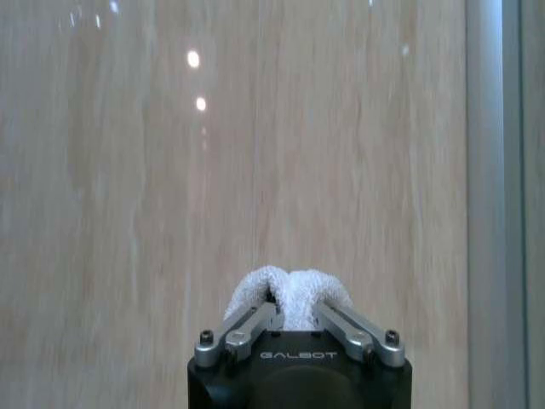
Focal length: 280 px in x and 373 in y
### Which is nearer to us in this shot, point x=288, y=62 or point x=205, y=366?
Point x=205, y=366

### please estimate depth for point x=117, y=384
24.7 cm

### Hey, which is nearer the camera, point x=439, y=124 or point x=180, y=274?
Point x=180, y=274

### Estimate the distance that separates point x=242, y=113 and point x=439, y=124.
24.0 cm

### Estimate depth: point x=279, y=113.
29.3 cm

